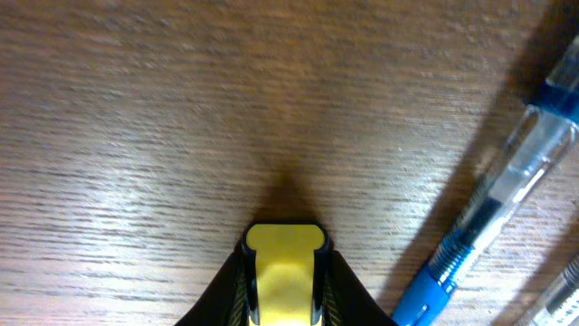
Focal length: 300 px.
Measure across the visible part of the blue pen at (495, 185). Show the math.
Physical size: about 1.2 cm
Endpoints: (482, 176), (521, 202)
Size in the image = sqrt((521 - 482)^2 + (202 - 176)^2) = 47 px
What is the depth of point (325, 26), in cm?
6.1
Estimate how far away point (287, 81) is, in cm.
6.7
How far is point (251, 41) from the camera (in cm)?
6.2
